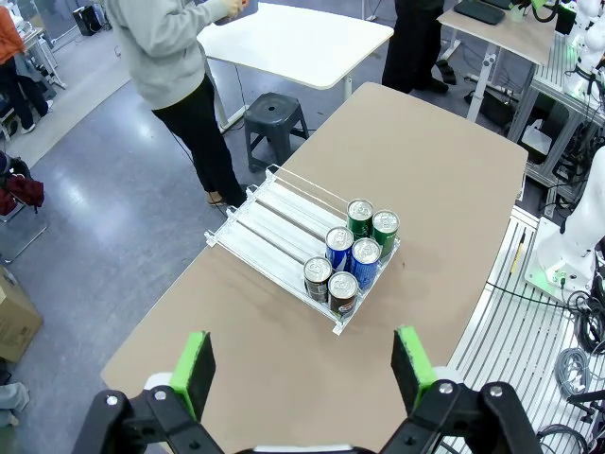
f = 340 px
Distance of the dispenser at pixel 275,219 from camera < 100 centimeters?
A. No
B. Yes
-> B. Yes
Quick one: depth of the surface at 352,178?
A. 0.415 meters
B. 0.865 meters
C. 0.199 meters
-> B. 0.865 meters
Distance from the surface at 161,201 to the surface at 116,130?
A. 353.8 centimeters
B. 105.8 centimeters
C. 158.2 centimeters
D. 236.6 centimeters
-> B. 105.8 centimeters
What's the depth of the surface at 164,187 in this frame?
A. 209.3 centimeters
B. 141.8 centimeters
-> A. 209.3 centimeters
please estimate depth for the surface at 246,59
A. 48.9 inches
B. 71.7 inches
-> A. 48.9 inches
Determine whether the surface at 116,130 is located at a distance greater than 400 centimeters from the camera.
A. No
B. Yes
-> A. No
